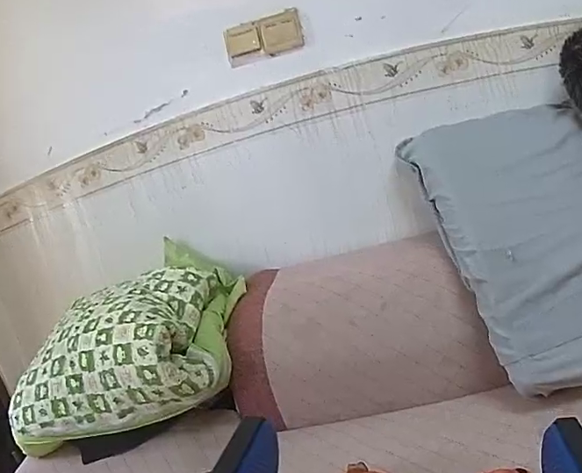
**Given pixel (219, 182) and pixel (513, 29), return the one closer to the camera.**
pixel (513, 29)

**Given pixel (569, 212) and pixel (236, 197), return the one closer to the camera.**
pixel (569, 212)

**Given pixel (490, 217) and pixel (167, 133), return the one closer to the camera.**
pixel (490, 217)

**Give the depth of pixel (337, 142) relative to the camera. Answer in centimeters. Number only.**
117.7

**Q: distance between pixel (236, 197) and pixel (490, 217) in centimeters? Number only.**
60.8

